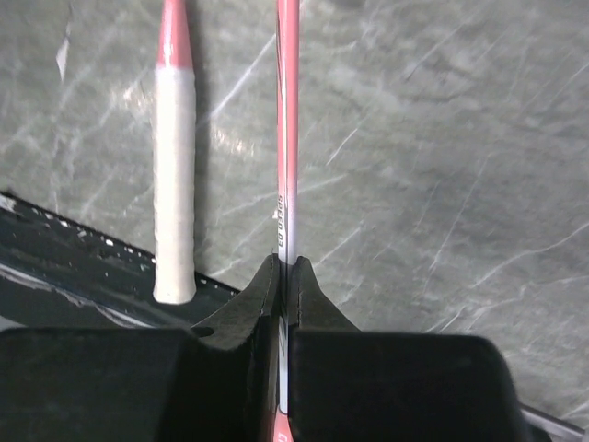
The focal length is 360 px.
**How far are pixel (x=388, y=261) and pixel (x=191, y=319) from each other? Give it in cm. Number only.**
16.8

**distance from camera to pixel (x=108, y=141)? Give it in cm. Number only.**
25.6

**Compare pixel (x=167, y=13) with pixel (x=187, y=266): which one is closer to the camera?**
pixel (x=167, y=13)

**Out of pixel (x=421, y=376) and pixel (x=191, y=319), which is closer in?**
pixel (x=421, y=376)

**Along the viewing direction, how far away is pixel (x=388, y=261)? Give it in cm. Number only.**
26.3

**Can you measure pixel (x=167, y=13) to pixel (x=108, y=141)? Give it in cm. Number only.**
10.1

